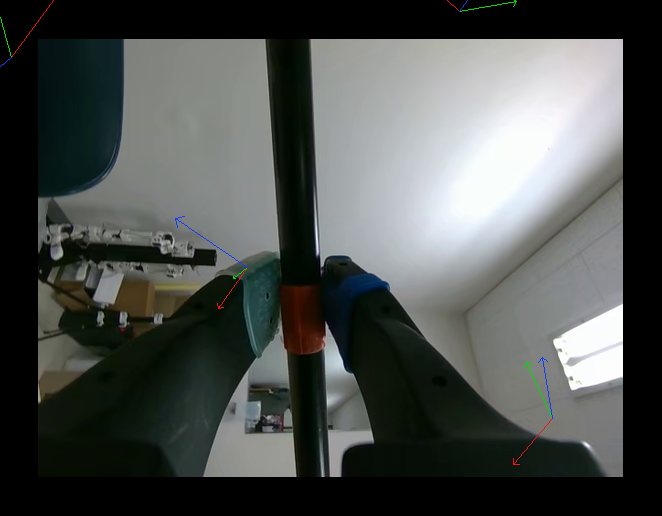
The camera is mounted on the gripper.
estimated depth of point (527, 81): 1.2 m
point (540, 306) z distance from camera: 1.9 m
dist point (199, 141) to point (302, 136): 1.3 m
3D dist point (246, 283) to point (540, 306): 2.2 m
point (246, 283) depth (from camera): 0.1 m
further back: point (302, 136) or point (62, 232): point (62, 232)
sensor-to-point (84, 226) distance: 1.5 m
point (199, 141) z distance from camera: 1.3 m
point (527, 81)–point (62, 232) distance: 1.9 m
